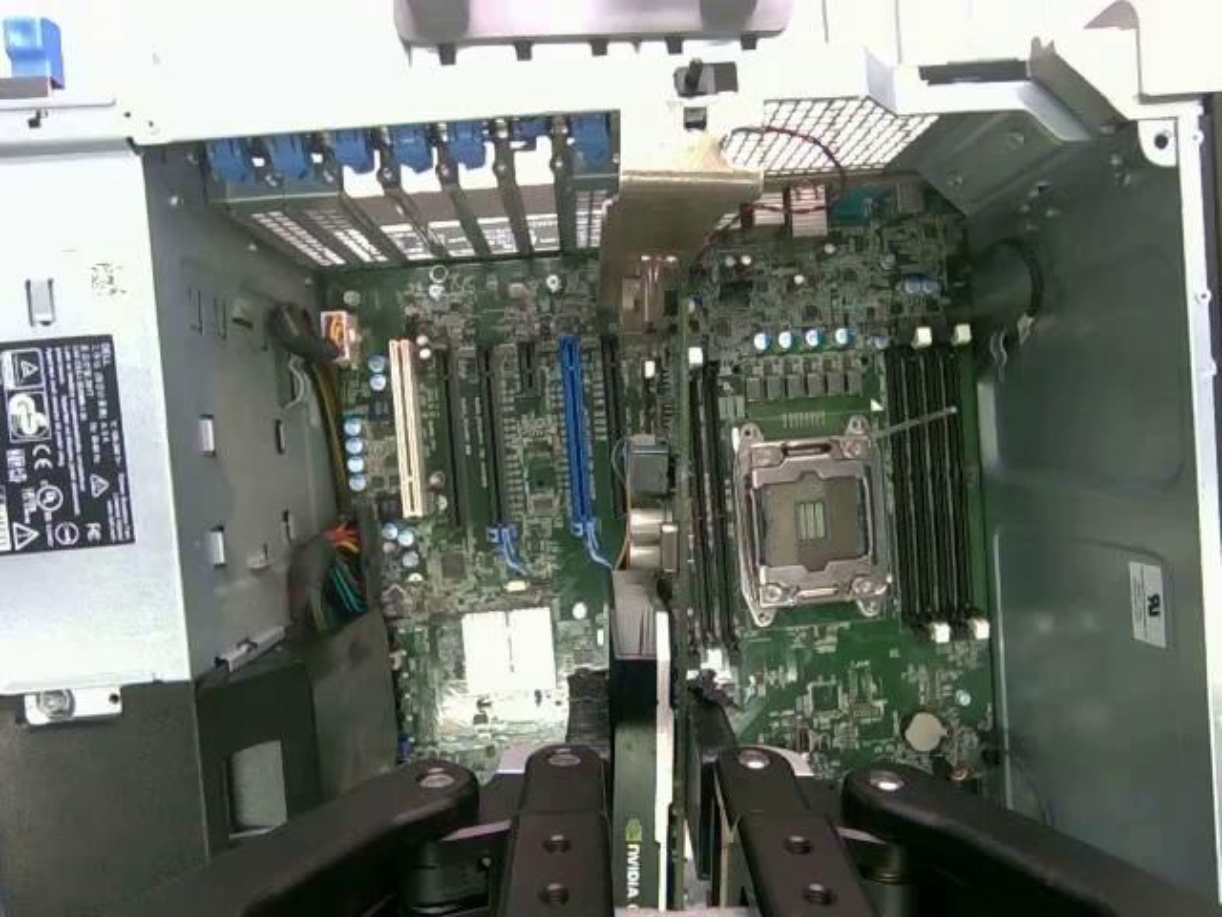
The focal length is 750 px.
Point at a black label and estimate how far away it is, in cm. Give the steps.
Pixel: (65, 501)
Edge pixels: (51, 341), (67, 549)
Size in the image = sqrt((67 - 51)^2 + (549 - 341)^2) = 209 px
True size: about 6.4 cm
Depth = focal length * true size / size in the image = 750 * 6.4 / 209 = 23.0 cm
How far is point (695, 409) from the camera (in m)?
0.379
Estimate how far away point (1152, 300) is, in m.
0.253
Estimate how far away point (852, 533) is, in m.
0.383
